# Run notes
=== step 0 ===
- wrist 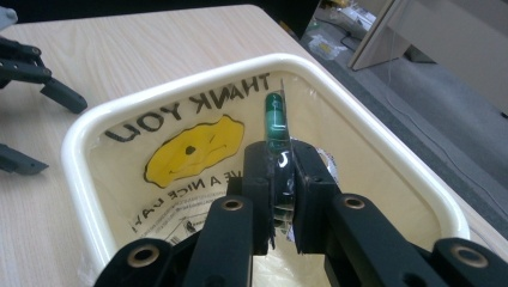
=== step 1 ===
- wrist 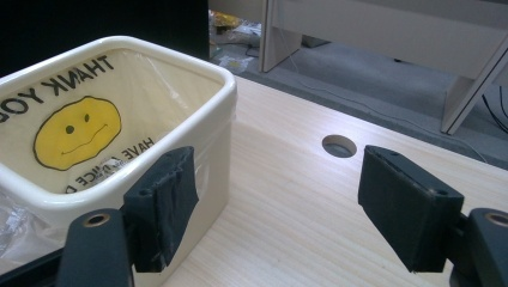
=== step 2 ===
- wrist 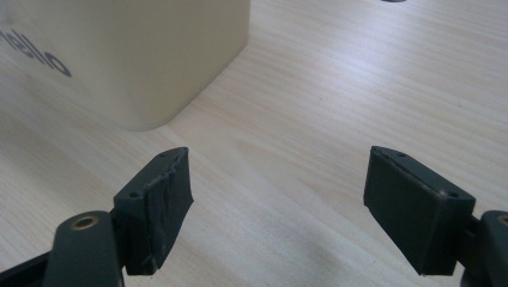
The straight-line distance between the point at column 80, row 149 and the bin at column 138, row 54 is 0.079 metres.
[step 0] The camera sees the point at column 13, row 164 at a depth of 0.218 metres.
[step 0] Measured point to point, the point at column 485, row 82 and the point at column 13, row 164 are 1.613 metres apart.
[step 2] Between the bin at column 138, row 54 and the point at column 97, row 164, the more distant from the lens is the point at column 97, row 164.
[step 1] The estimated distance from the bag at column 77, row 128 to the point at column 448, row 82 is 2.300 metres.
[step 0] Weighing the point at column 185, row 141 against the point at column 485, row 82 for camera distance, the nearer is the point at column 185, row 141.
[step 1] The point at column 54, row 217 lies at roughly 0.124 metres from the camera.
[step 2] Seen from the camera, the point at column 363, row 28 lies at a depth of 0.248 metres.
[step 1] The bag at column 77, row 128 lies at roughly 0.255 metres from the camera.
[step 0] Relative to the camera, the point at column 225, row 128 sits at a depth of 0.203 metres.
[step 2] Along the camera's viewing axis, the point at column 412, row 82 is 0.206 metres out.
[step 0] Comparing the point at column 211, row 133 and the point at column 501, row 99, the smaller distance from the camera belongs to the point at column 211, row 133.
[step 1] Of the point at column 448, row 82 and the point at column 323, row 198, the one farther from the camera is the point at column 448, row 82.
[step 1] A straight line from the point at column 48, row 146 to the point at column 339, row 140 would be 0.361 metres long.
